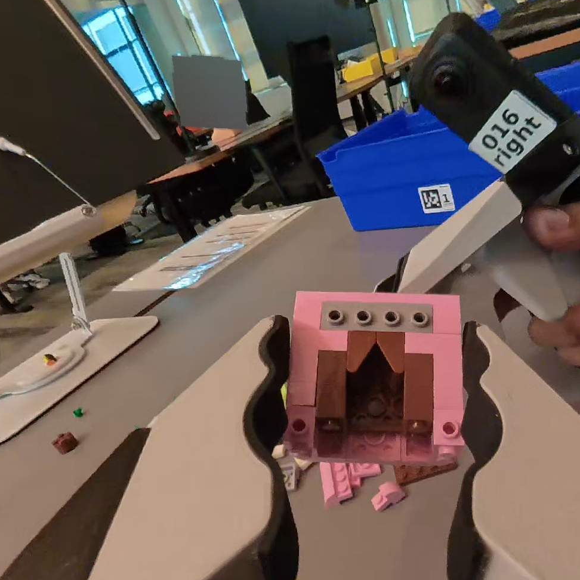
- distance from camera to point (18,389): 559 mm
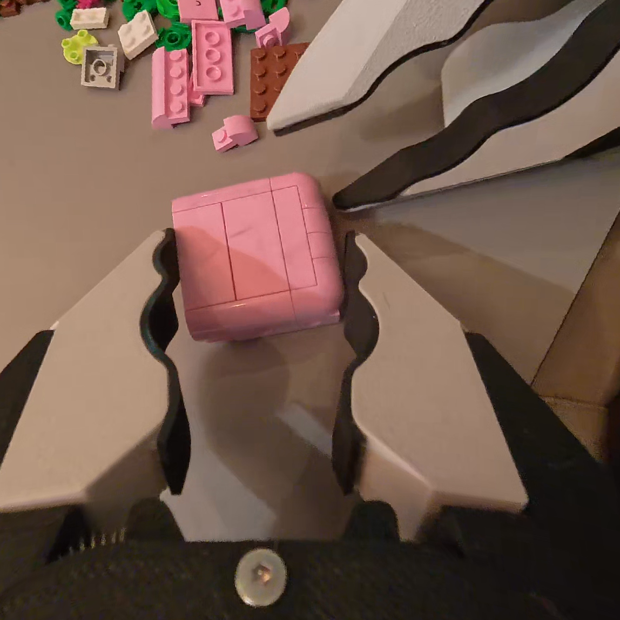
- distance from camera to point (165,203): 162 mm
